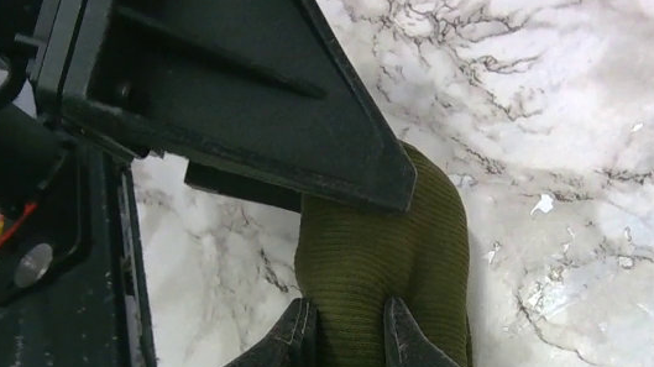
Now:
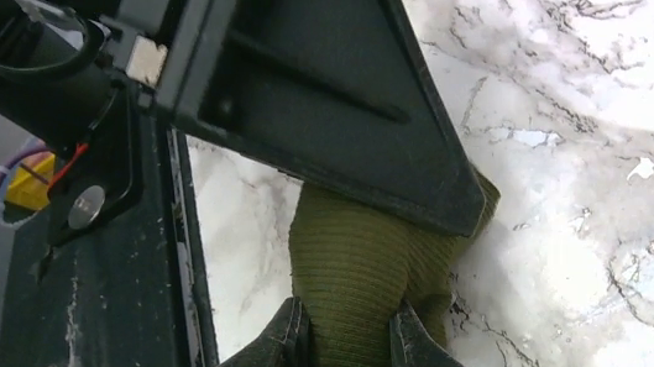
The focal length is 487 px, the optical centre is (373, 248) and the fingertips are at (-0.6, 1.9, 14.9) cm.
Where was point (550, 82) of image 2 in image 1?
[464, 130]
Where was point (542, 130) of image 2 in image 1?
[457, 173]
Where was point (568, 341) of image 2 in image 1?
[483, 366]
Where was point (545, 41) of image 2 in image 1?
[459, 94]
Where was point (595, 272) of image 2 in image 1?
[506, 300]
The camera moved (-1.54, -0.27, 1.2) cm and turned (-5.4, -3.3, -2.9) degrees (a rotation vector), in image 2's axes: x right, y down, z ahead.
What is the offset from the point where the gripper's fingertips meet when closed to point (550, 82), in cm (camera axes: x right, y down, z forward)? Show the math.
In image 1: (464, 130)
Lens distortion: small
With the camera's turn undone = (464, 130) rotated by (5.4, 3.3, 2.9) degrees = (504, 84)
Disparity in x = 504 - 550 = -46 px
Pixels from centre = 504 - 373 = 131 px
Depth = (focal length * move right - pixels from centre * move ahead) / disparity = (487 * (-1.54) - 131 * 1.2) / (-46) = (-749.98 - 157.2) / (-46) = -907.18 / (-46) = 19.7 cm
Right of the camera = (x - centre x) * depth / focal length = (550 - 373) * 19.7 / 487 = 7.2 cm
Down from the camera = (y - centre y) * depth / focal length = (82 - 248) * 19.7 / 487 = -6.7 cm
From the fingertips = (right, down, depth) - fingertips = (7.2, -6.7, 19.7) - (-0.6, 1.9, 14.9) = (7.8, -8.6, 4.8) cm
Would closing now pinch that exact spot? no
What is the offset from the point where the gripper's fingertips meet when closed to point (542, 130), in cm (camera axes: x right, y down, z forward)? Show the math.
In image 1: (457, 173)
Lens distortion: small
With the camera's turn undone = (457, 173) rotated by (5.4, 3.3, 2.9) degrees = (493, 129)
Disparity in x = 493 - 542 = -49 px
Pixels from centre = 493 - 373 = 120 px
Depth = (focal length * move right - pixels from centre * move ahead) / disparity = (487 * (-1.54) - 120 * 1.2) / (-49) = (-749.98 - 144) / (-49) = -893.98 / (-49) = 18.2 cm
Right of the camera = (x - centre x) * depth / focal length = (542 - 373) * 18.2 / 487 = 6.3 cm
Down from the camera = (y - centre y) * depth / focal length = (130 - 248) * 18.2 / 487 = -4.4 cm
From the fingertips = (right, down, depth) - fingertips = (6.3, -4.4, 18.2) - (-0.6, 1.9, 14.9) = (6.9, -6.3, 3.3) cm
Would closing now pinch that exact spot? no
